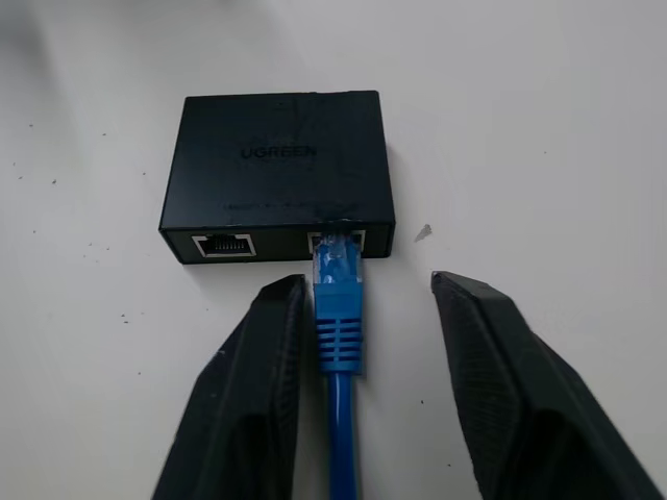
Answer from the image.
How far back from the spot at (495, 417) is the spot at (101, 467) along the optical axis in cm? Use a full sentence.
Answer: The difference in camera distance, the spot at (101, 467) minus the spot at (495, 417), is 2.4 cm.
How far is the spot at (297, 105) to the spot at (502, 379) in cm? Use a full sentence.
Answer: The distance of the spot at (297, 105) from the spot at (502, 379) is about 8.7 cm.
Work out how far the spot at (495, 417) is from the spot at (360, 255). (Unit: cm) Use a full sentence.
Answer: The distance of the spot at (495, 417) from the spot at (360, 255) is about 4.9 cm.
